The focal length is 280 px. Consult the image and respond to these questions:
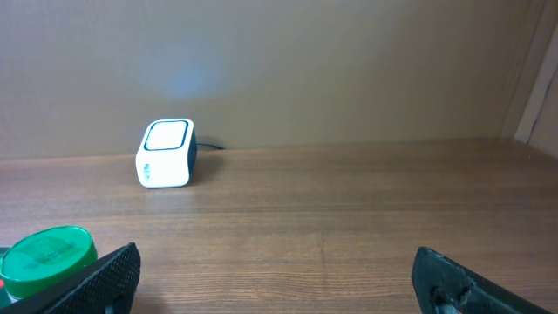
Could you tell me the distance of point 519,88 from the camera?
60.7 centimetres

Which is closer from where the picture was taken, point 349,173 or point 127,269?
point 127,269

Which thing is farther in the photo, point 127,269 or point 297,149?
point 297,149

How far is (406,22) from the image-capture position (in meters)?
0.543

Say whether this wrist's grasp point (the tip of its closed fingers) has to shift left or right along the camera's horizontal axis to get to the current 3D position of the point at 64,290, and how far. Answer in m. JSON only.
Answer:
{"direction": "left", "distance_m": 0.048}

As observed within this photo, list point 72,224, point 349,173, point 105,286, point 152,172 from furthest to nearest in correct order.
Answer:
1. point 349,173
2. point 152,172
3. point 72,224
4. point 105,286

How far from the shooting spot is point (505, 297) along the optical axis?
0.062 metres

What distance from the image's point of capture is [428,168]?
534 millimetres

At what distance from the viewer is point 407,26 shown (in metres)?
0.547

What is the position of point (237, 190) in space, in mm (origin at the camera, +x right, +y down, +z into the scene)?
(-66, 59, 485)

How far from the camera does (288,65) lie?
572mm

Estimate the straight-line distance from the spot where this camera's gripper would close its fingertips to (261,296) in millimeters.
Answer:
231

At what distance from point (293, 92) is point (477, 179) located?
376 millimetres

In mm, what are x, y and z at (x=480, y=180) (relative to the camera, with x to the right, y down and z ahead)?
(357, 44, 489)

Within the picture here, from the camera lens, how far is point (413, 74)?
0.588m

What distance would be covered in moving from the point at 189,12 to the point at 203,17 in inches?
1.04

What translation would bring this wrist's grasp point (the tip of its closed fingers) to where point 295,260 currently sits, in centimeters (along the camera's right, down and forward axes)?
(2.3, 9.0, 24.4)

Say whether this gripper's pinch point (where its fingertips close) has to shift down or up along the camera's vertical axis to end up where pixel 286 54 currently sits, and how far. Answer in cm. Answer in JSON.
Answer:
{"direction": "up", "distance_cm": 23.7}

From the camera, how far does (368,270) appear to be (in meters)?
0.322

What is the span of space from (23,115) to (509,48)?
1.021 m

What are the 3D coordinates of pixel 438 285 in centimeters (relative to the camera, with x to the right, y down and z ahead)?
(4.6, 3.7, 8.0)

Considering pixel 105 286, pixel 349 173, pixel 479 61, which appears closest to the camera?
pixel 105 286

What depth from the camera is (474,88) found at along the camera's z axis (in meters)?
0.604

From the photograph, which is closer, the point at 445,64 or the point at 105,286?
the point at 105,286

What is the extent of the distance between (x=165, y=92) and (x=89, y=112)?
0.174 metres

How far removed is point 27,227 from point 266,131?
0.439 metres

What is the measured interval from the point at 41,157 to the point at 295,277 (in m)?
0.656
